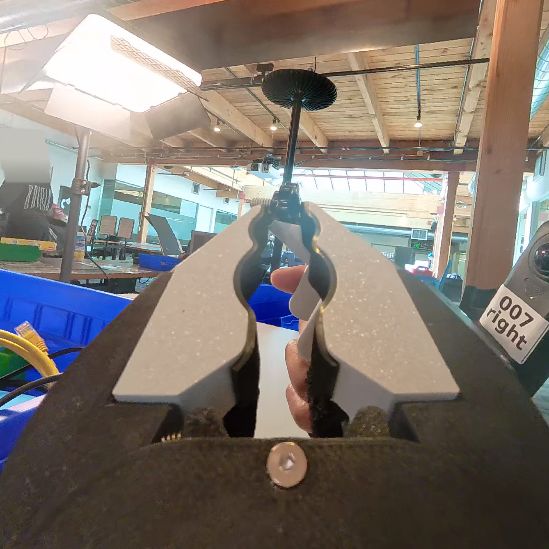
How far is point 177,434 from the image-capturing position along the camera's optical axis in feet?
0.22

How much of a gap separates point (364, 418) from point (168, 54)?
69.3 centimetres

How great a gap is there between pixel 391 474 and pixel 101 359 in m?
0.06

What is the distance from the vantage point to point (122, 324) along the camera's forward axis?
3.22 inches

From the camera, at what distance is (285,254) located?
11.047ft

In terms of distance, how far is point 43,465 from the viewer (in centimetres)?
5.9

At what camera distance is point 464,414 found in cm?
6.2

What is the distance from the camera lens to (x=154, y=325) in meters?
0.08

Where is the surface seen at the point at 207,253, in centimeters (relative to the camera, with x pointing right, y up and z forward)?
(-2.1, 0.7, 10.3)

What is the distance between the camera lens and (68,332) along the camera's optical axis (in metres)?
0.34

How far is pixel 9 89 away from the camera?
12.567 ft

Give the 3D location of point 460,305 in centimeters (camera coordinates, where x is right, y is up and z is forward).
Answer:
(58.7, -8.9, 102.9)

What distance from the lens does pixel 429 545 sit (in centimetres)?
4.6

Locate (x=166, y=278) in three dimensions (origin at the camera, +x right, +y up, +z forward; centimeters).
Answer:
(-3.0, 0.0, 9.4)
